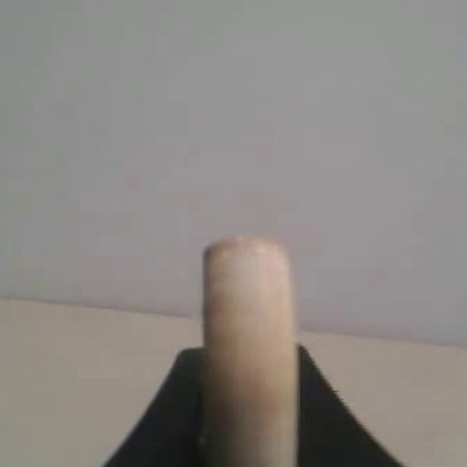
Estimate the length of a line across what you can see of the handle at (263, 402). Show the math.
Real size: about 1.1 cm
Endpoints: (204, 401), (298, 403)
Apparent size = sqrt((298 - 204)^2 + (403 - 401)^2) = 94 px
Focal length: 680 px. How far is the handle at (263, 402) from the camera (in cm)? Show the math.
Depth = focal length * real size / apparent size = 680 * 1.1 / 94 = 8.0 cm
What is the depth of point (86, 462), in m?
0.358
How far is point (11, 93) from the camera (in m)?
0.462
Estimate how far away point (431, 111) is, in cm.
39.2
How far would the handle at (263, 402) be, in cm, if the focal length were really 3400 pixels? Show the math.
Depth = focal length * real size / apparent size = 3400 * 1.1 / 94 = 39.8 cm
